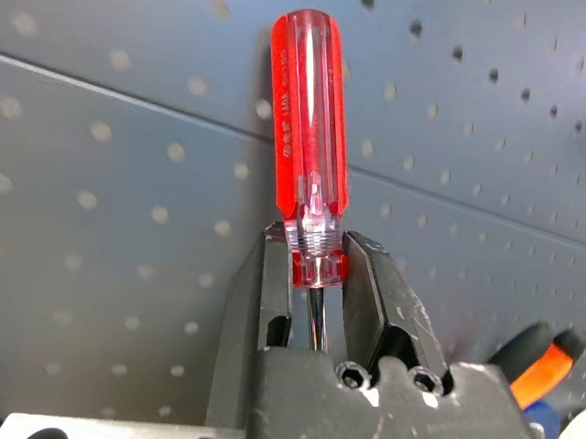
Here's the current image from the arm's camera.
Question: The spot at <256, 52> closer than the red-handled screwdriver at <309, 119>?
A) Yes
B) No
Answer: B)

